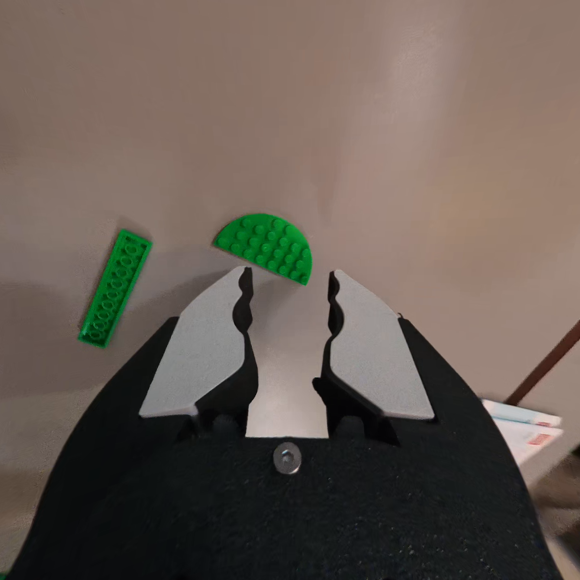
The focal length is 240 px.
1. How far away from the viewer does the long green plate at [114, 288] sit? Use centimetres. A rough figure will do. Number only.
15
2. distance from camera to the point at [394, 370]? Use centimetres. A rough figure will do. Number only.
7
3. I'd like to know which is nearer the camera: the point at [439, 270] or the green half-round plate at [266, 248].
green half-round plate at [266, 248]
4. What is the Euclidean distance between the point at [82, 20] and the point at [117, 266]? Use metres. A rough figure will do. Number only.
0.11
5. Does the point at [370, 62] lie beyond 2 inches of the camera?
Yes.
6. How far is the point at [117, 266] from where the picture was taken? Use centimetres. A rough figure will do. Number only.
14
